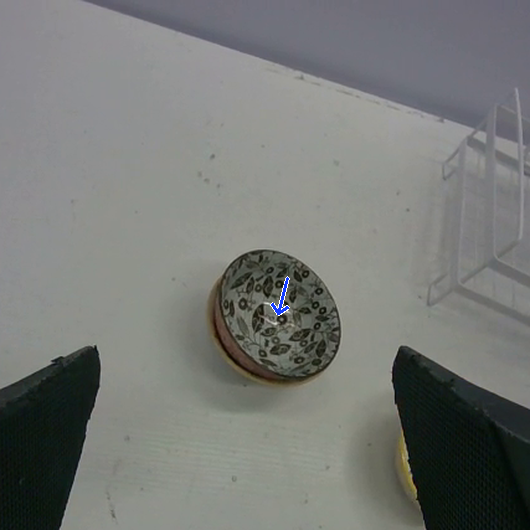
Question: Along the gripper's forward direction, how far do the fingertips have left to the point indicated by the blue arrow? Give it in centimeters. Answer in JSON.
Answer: {"result_cm": 21.6}

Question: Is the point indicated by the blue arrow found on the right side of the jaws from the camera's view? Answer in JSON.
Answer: {"result": true}

